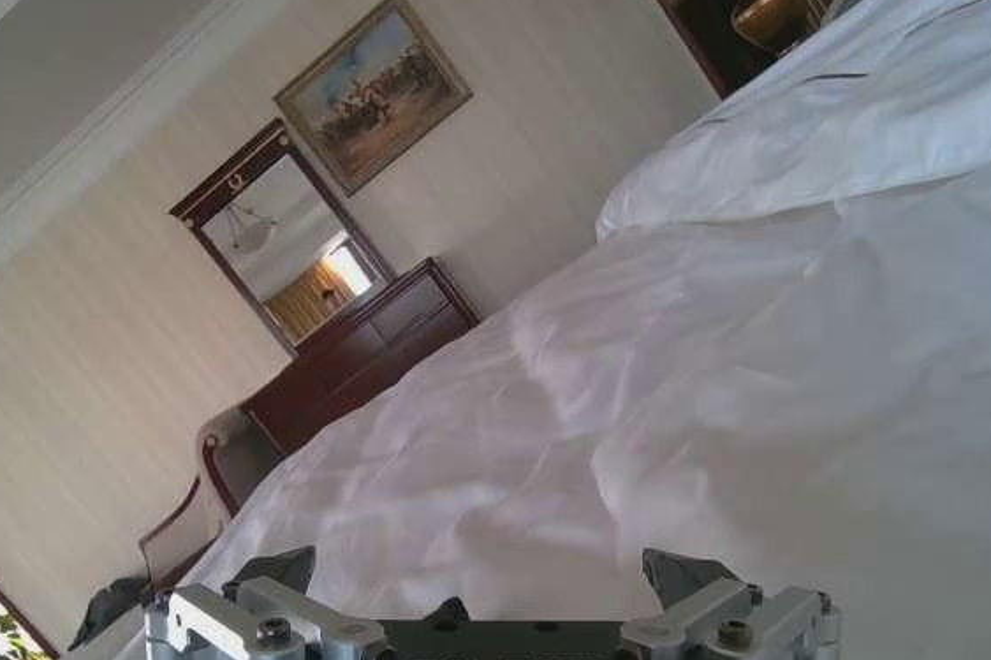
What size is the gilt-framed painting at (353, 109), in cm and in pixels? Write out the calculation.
Real size ~ 79.6 cm
Endpoints: (309, 146), (434, 43)
Size in the image = sqrt((434 - 309)**2 + (146 - 43)**2) = 162 px
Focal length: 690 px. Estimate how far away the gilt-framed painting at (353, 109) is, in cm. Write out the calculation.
Distance = focal length * real size / size in the image = 690 * 79.6 / 162 = 339.0 cm
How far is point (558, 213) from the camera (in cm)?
351.0
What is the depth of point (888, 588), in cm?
18.8
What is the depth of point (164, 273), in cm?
368.4
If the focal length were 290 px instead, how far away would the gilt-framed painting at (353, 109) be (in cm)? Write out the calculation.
Distance = focal length * real size / size in the image = 290 * 79.6 / 162 = 142.5 cm
